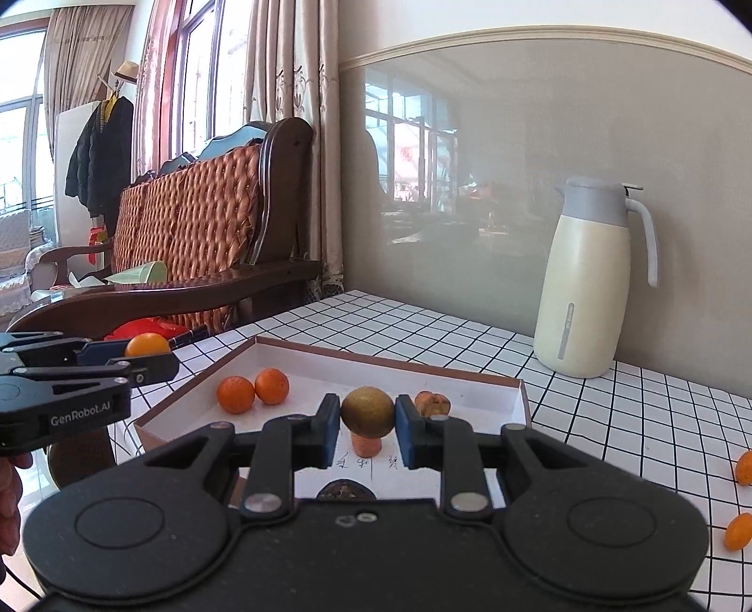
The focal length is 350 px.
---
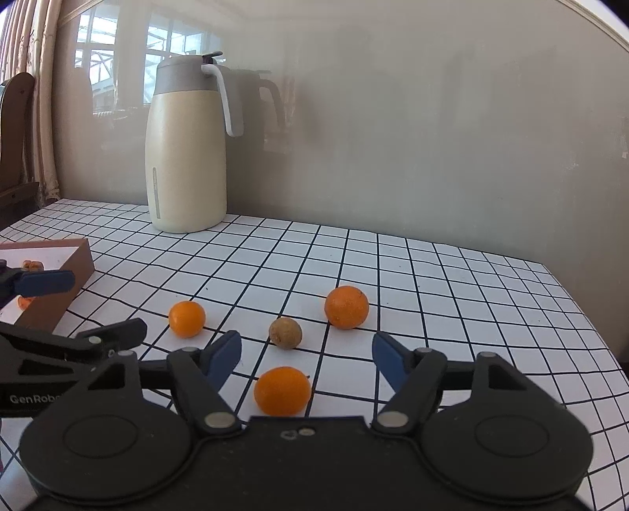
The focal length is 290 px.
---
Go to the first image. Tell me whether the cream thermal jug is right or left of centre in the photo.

right

